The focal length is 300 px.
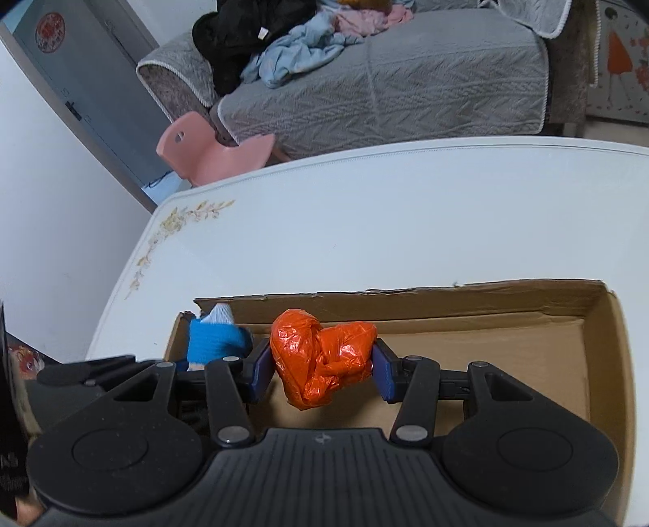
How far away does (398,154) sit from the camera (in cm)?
29.5

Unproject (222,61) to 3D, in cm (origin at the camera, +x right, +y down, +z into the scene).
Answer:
(-26.8, -63.3, 68.7)

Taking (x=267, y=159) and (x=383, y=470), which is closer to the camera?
(x=383, y=470)

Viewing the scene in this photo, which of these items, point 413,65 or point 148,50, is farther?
point 148,50

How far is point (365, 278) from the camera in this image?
24.3 centimetres

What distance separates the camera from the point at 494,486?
0.131 feet

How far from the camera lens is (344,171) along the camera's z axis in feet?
1.04

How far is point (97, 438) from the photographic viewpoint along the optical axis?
0.159 feet

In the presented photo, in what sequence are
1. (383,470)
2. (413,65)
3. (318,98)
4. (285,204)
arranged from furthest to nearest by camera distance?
(318,98), (413,65), (285,204), (383,470)

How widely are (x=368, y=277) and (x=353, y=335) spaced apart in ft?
0.38

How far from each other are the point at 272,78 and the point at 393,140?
1.145 ft

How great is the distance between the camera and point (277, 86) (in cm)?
68.3

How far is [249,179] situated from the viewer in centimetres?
39.3

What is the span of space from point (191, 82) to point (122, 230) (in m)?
0.57

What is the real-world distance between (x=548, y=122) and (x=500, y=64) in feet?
0.62

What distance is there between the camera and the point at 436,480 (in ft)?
0.14

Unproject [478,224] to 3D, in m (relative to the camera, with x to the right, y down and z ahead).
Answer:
(0.129, -0.047, 0.220)
